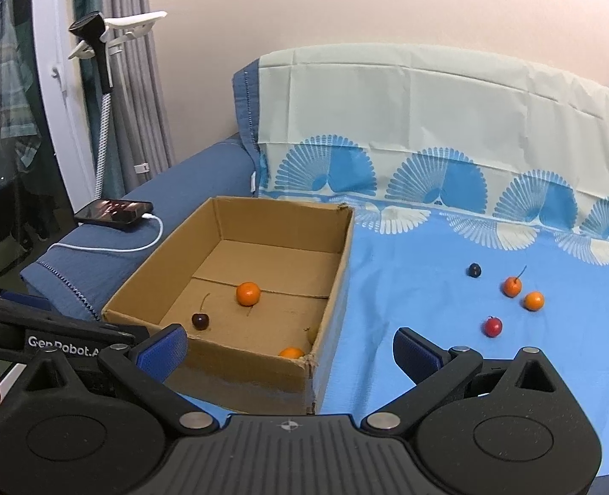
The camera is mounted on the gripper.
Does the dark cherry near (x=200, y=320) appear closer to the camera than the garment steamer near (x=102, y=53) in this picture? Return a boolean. true
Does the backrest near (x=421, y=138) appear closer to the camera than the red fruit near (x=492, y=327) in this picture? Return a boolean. false
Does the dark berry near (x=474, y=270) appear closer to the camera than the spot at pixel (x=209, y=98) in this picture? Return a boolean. true
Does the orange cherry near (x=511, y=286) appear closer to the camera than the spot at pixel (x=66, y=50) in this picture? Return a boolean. true
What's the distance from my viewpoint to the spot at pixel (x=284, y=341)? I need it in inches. 17 in
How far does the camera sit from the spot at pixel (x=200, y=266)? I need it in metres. 0.58 m
